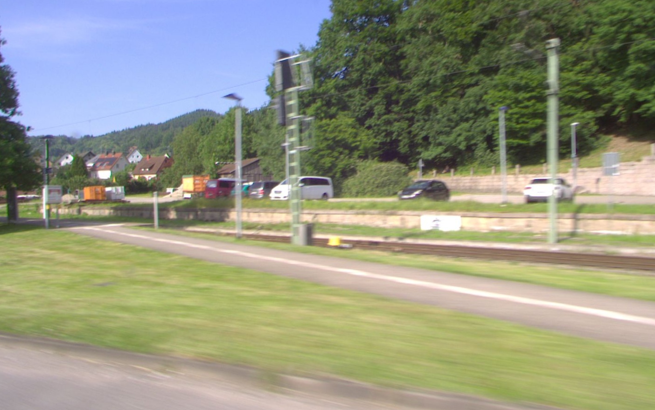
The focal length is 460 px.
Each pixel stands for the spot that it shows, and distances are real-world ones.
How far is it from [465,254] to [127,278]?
1002 cm

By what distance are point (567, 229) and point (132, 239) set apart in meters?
17.3

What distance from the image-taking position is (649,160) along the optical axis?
33792 millimetres

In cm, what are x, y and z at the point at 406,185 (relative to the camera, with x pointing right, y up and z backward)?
(786, 186, -4480)

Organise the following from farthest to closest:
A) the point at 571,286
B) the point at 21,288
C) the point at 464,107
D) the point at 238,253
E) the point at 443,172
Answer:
the point at 443,172 → the point at 464,107 → the point at 238,253 → the point at 21,288 → the point at 571,286

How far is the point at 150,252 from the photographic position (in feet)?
42.1

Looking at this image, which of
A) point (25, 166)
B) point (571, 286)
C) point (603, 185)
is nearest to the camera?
point (571, 286)

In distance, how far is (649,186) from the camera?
33.7m

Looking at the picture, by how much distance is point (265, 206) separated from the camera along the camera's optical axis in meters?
31.5

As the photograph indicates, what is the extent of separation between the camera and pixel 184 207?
37166mm

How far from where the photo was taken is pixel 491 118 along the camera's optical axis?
49438 mm

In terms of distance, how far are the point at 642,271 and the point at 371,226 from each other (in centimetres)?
1522

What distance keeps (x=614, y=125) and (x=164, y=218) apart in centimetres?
4556

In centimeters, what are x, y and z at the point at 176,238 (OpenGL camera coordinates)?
(-528, -113, -1656)

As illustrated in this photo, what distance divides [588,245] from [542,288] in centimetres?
1065

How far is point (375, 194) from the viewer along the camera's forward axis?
45.1 m

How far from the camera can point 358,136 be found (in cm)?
5271

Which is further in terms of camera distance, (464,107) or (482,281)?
(464,107)

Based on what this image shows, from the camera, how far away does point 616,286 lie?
7753 millimetres

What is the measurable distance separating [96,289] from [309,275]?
3590 millimetres

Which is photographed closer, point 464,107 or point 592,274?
point 592,274

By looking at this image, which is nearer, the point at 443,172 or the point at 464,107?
the point at 464,107

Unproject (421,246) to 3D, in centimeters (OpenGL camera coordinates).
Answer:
(361, -154, -1736)
